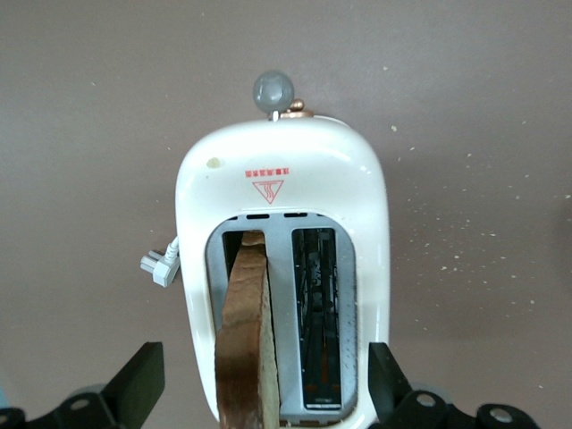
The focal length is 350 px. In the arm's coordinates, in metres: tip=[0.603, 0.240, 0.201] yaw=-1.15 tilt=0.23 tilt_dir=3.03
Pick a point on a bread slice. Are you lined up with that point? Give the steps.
Bread slice: pixel (247, 335)
Where the gripper would land: (267, 349)
Offset right in the image ≈ -0.009 m
Offset up in the image ≈ 0.006 m
Image right, in the arm's axes = (cos(yaw), sin(yaw)) = (cos(-1.15), sin(-1.15)) = (0.408, -0.913)
Image up, in the arm's axes = (-sin(yaw), cos(yaw)) = (0.913, 0.408)
Move = offset right × image right + offset up × image up = -0.009 × (0.408, -0.913) + 0.006 × (0.913, 0.408) = (0.002, 0.011) m
Goal = tip + move = (0.603, 0.240) + (0.002, 0.011) = (0.605, 0.251) m
Length of the move = √(0.002² + 0.011²) = 0.011 m
Lined up (within 0.02 m)? 0.011 < 0.02, so yes
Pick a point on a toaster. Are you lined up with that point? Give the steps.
Toaster: pixel (284, 268)
Where the gripper would land: (267, 349)
Offset right in the image ≈ 0.002 m
Offset up in the image ≈ 0.016 m
Image right, in the arm's axes = (cos(yaw), sin(yaw)) = (cos(-1.15), sin(-1.15)) = (0.408, -0.913)
Image up, in the arm's axes = (-sin(yaw), cos(yaw)) = (0.913, 0.408)
Move = offset right × image right + offset up × image up = 0.002 × (0.408, -0.913) + 0.016 × (0.913, 0.408) = (0.015, 0.005) m
Goal = tip + move = (0.603, 0.240) + (0.015, 0.005) = (0.618, 0.245) m
Length of the move = √(0.015² + 0.005²) = 0.016 m
Lined up (within 0.02 m)? 0.016 < 0.02, so yes
